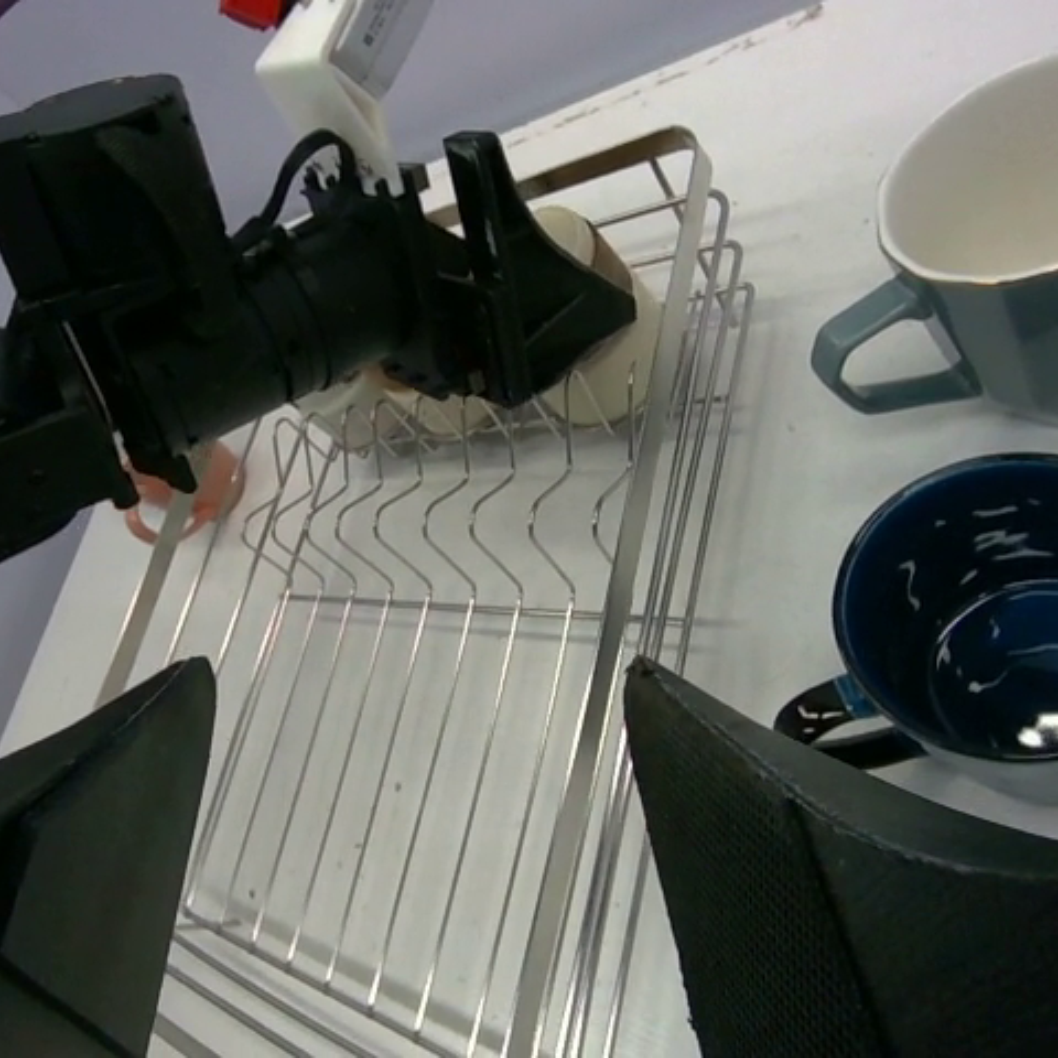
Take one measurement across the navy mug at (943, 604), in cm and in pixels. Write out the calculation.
Physical size ≈ 8.7 cm
Edges: (943, 468), (943, 759)
Size in the image = 759 − 468 = 291 px
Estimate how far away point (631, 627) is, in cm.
40.9
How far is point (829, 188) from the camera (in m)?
0.431
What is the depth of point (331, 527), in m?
0.590
